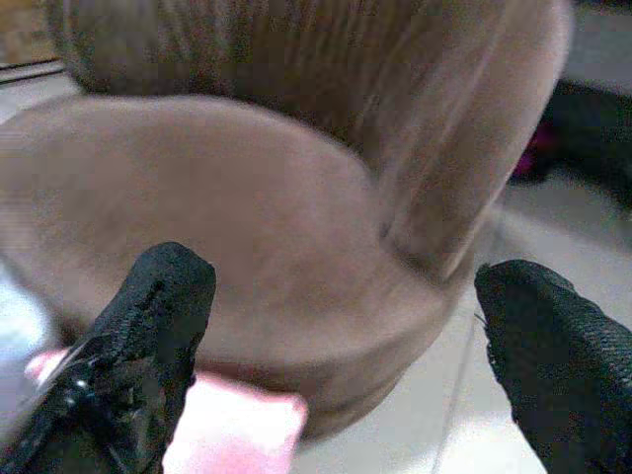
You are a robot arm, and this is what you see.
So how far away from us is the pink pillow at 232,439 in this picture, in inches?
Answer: 14.8
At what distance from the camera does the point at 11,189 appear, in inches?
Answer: 19.8
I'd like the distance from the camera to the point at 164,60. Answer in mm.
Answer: 755
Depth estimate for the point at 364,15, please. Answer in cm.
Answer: 62.7
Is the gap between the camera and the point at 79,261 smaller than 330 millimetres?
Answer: no
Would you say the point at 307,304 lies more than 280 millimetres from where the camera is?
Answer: yes
